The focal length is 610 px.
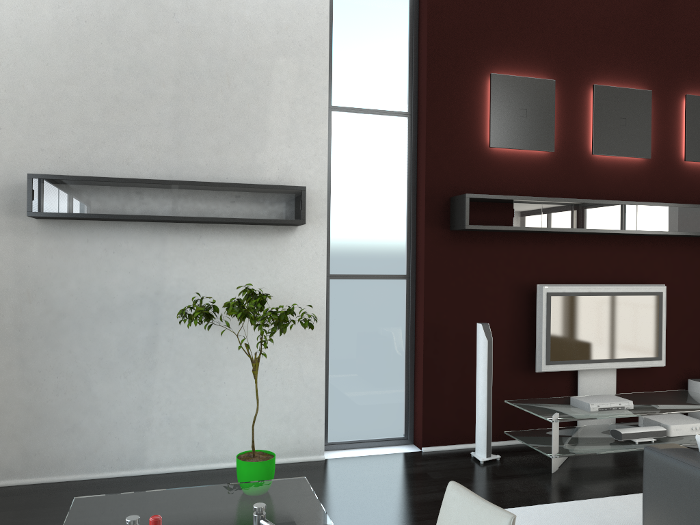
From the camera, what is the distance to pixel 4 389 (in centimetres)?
449

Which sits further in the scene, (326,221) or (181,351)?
(326,221)

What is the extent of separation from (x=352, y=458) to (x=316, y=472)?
47 centimetres

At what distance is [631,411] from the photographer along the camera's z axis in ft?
17.1

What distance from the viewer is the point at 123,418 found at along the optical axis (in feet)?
15.5

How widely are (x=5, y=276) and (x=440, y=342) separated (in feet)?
11.7

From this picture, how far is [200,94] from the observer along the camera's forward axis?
4875 mm

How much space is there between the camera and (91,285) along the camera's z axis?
15.3 ft

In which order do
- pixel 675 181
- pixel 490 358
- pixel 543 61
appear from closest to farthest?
pixel 490 358
pixel 543 61
pixel 675 181

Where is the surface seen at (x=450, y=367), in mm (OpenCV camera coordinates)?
(915, 952, 5500)

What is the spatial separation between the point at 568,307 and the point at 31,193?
4.56 meters

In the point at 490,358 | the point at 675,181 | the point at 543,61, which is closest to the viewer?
the point at 490,358

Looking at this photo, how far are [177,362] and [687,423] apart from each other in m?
4.57

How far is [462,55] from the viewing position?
18.1 feet

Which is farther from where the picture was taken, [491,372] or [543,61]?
[543,61]

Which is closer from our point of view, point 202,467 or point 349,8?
point 202,467

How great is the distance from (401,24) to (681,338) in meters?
4.22

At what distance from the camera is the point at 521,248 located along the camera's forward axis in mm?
5694

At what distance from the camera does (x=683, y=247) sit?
20.4 feet

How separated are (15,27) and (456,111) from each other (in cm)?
361

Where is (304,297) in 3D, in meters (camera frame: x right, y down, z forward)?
(-0.38, 0.30, 5.12)

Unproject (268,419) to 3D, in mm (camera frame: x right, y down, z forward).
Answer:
(-674, 1304, 5041)

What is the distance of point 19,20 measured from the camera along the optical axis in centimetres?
451
